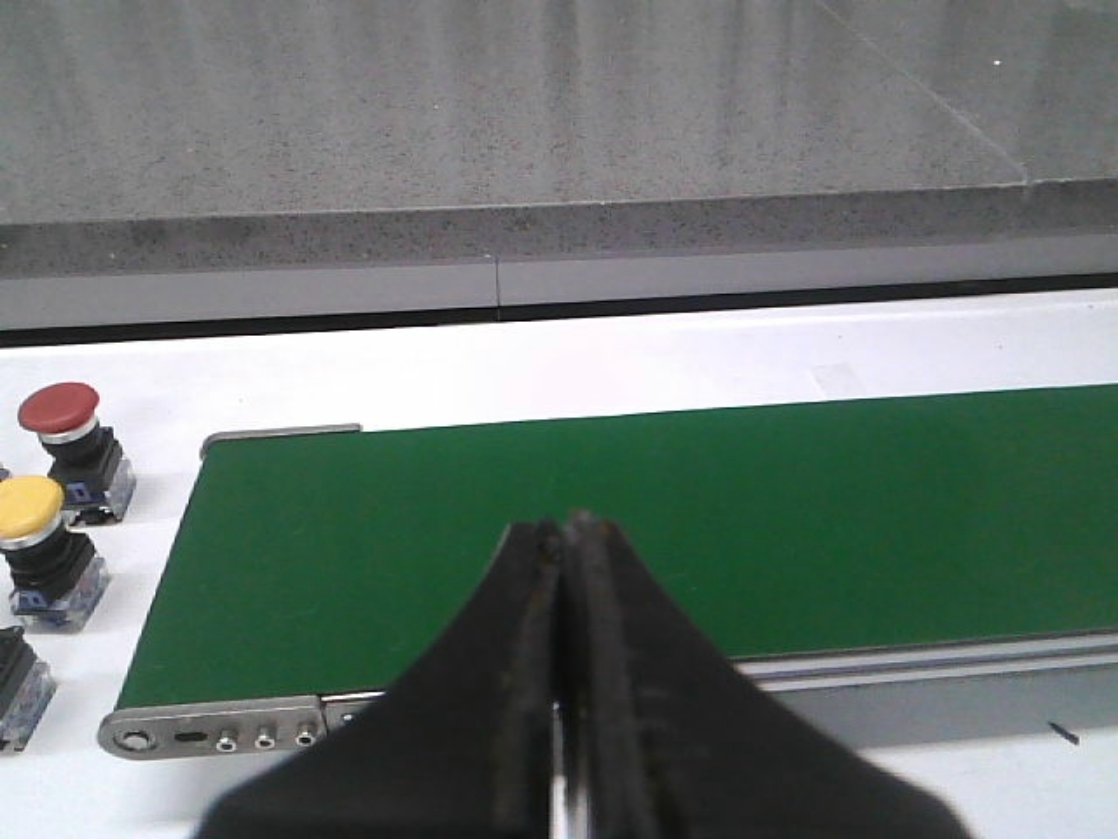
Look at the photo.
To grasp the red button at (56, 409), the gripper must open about 38 mm.
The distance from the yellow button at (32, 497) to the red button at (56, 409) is 64 mm.
